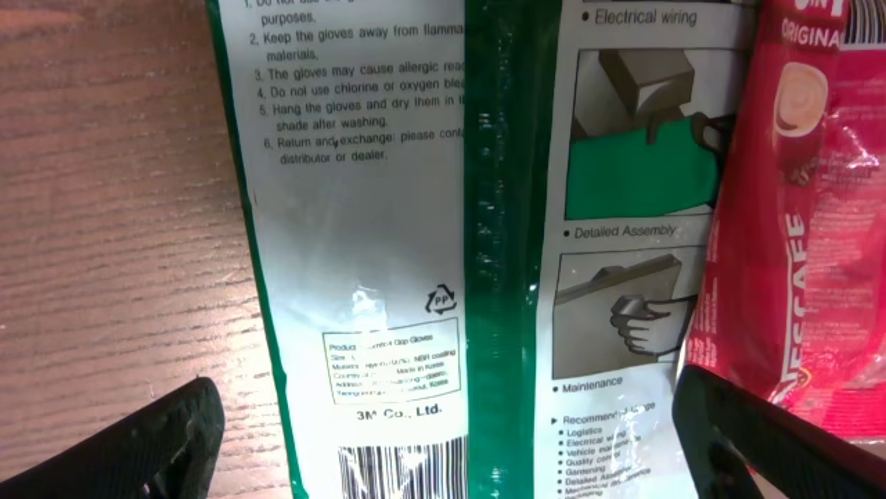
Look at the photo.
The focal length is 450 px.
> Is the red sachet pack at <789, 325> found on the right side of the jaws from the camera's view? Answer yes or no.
Yes.
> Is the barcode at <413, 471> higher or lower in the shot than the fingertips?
Lower.
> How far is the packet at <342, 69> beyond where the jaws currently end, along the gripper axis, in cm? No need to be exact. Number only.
3
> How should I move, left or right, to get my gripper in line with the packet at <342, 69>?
left
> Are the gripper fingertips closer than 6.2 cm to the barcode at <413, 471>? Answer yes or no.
Yes.
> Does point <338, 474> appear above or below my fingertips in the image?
Below.
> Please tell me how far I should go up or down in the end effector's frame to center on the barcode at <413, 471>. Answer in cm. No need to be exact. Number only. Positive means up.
-4
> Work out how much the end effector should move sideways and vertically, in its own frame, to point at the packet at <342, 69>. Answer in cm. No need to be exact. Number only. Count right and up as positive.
[-2, 7]
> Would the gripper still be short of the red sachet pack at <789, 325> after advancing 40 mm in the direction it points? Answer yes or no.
No.
